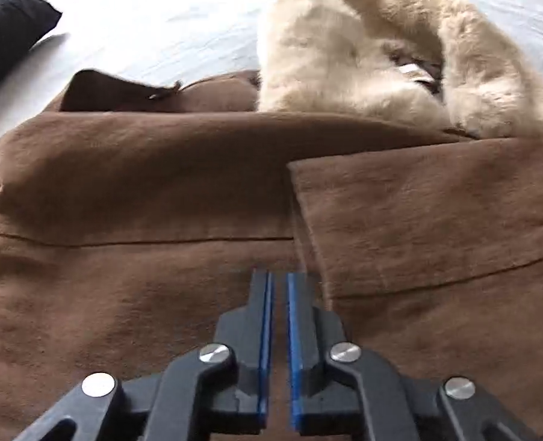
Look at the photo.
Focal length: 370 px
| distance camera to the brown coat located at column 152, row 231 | 16 cm |
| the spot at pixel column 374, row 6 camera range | 26 cm |
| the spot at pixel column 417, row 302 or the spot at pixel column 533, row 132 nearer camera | the spot at pixel column 417, row 302 |
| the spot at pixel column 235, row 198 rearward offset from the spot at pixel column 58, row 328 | 3 cm |
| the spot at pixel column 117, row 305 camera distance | 14 cm |
